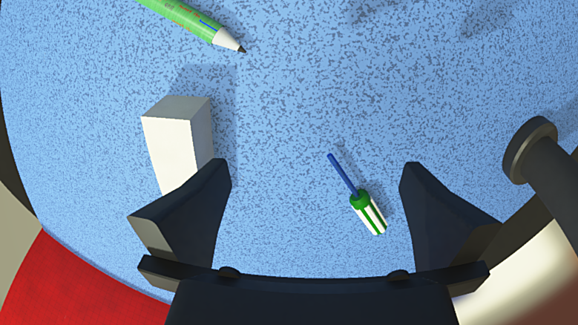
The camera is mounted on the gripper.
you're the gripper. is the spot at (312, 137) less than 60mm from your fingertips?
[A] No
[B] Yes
[A]
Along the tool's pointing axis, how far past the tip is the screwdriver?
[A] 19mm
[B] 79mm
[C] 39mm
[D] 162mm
[B]
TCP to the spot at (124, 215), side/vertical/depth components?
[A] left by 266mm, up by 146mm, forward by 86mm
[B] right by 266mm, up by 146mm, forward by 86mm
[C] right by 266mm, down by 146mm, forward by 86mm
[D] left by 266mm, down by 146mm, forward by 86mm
[D]
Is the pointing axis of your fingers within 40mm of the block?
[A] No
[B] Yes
[A]
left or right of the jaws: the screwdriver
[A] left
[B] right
[B]
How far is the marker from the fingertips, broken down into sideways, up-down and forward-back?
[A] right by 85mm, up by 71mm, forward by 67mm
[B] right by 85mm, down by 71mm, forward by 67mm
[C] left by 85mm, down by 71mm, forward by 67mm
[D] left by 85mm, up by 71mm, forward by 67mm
[D]
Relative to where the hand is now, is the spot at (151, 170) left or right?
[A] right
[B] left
[B]
